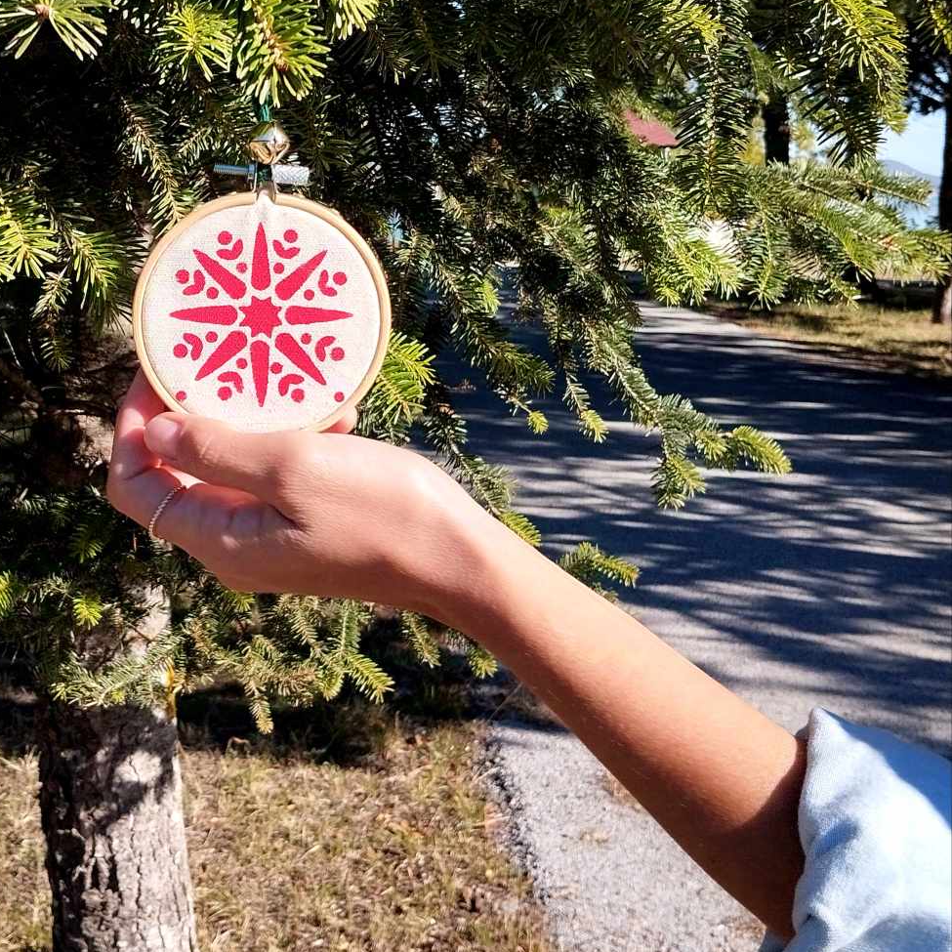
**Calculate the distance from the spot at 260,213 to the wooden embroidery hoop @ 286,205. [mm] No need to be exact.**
around 11 millimetres

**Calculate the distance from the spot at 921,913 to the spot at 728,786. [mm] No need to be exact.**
around 62 millimetres

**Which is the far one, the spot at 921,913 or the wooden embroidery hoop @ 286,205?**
the wooden embroidery hoop @ 286,205

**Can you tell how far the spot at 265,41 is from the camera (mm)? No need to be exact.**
around 656 millimetres

